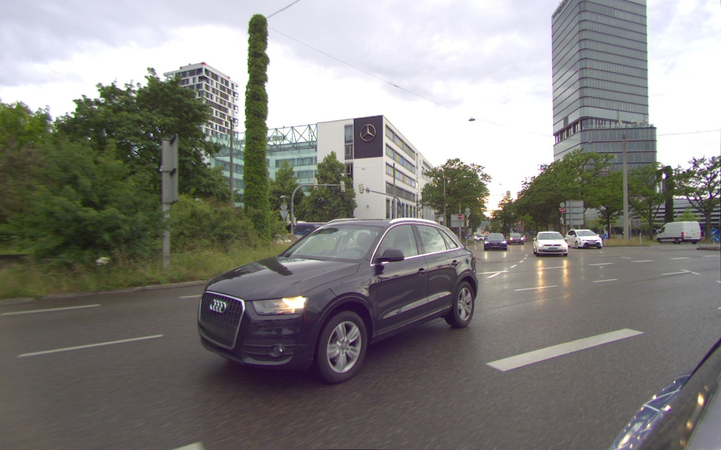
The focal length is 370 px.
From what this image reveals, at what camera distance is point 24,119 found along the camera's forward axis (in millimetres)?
33049

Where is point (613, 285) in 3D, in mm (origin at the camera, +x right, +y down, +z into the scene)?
(6340, 1527, 9153)

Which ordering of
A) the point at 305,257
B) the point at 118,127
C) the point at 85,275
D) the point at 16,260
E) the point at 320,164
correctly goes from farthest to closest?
the point at 320,164
the point at 118,127
the point at 16,260
the point at 85,275
the point at 305,257

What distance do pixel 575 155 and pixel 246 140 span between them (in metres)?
52.4

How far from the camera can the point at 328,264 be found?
4030 mm

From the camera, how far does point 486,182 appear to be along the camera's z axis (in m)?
66.3

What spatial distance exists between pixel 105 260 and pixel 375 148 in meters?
60.9

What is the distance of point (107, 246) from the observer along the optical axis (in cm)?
996

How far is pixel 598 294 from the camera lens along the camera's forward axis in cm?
799

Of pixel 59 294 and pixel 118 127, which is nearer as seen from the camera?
pixel 59 294

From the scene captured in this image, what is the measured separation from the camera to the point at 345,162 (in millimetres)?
69819

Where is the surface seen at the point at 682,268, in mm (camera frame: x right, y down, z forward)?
(10866, 1537, 12377)

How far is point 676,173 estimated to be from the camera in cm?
5905

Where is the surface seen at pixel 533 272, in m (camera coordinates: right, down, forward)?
(5.73, 1.62, 11.99)

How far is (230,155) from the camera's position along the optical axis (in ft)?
113

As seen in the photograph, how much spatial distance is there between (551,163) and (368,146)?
99.0 feet

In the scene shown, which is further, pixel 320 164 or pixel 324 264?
pixel 320 164

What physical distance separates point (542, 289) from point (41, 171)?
13.3m

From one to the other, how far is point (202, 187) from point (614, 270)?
24.8 m

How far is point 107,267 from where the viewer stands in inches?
387

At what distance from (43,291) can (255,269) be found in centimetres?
726

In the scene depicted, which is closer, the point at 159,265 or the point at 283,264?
the point at 283,264

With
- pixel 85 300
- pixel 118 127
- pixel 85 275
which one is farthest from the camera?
pixel 118 127
